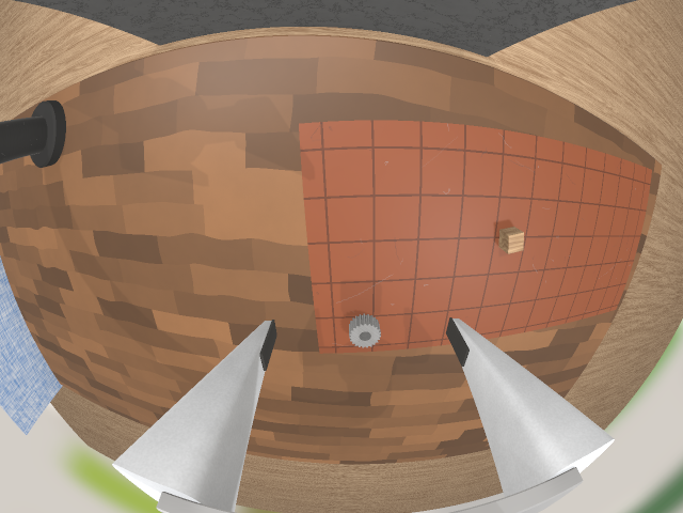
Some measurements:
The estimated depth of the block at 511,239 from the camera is 23 centimeters.
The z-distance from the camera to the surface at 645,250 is 106 centimeters.
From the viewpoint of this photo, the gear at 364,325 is 27 centimeters away.
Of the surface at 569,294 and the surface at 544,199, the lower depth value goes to the surface at 544,199.
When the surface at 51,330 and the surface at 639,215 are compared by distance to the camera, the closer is the surface at 639,215.
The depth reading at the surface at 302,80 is 19 centimeters.
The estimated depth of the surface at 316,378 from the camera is 33 centimeters.
